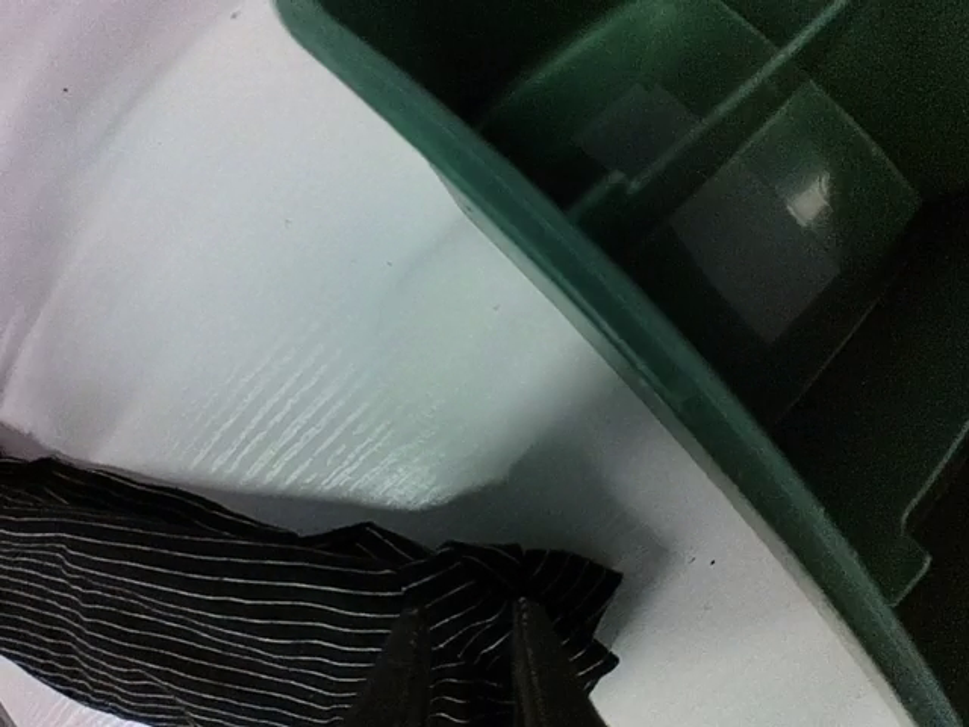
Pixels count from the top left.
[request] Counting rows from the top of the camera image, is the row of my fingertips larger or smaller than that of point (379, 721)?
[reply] Smaller.
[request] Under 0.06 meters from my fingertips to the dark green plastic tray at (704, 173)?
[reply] No.
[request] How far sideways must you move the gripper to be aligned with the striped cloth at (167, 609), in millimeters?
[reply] Left by 91 millimeters.
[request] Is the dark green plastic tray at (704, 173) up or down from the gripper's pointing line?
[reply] Up.
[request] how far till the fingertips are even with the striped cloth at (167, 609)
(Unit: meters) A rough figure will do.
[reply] Approx. 0.02 meters.
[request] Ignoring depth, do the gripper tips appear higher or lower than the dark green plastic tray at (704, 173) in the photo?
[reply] Lower.
